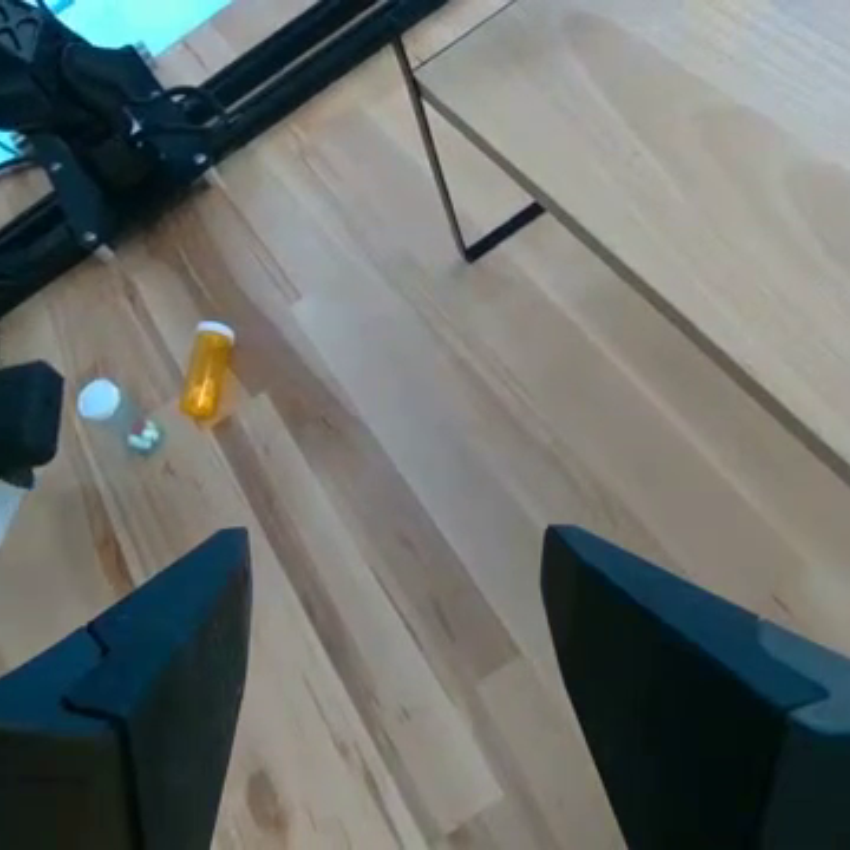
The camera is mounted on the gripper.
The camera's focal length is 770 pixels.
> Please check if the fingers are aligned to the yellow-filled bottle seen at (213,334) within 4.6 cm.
Nope.
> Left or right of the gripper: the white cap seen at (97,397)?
Left.
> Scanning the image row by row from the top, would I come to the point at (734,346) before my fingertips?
Yep.
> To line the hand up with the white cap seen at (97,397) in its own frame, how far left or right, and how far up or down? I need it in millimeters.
Left: 157 mm / down: 93 mm.
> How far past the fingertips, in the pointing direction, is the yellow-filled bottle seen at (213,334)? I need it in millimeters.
405 mm.
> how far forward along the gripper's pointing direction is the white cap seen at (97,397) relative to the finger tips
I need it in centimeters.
34.9 cm.
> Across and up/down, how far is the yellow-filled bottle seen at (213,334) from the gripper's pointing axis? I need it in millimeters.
Left: 93 mm / down: 66 mm.
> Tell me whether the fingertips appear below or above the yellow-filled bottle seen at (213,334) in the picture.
Below.
